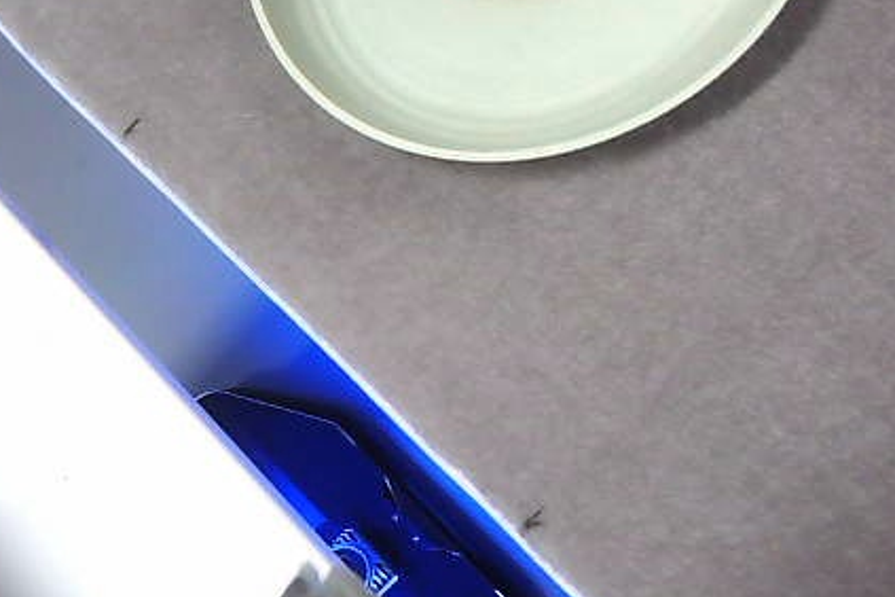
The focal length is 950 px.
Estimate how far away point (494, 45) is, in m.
0.345
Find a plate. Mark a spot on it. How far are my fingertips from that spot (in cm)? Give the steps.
Where the fingertips would meet: pixel (322, 596), depth ~ 13.4 cm
Plate: pixel (561, 56), depth ~ 33.7 cm
Ahead = object depth - fingertip depth = 33.7 - 13.4 = 20.3 cm
Right of the fingertips ~ 8.4 cm
Down from the fingertips ~ -15.1 cm
Distance = sqrt(ahead**2 + right**2 + down**2) = sqrt(20.3**2 + 8.4**2 + (-15.1)**2) = 26.7 cm
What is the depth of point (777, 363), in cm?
30.9
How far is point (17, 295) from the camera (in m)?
0.380
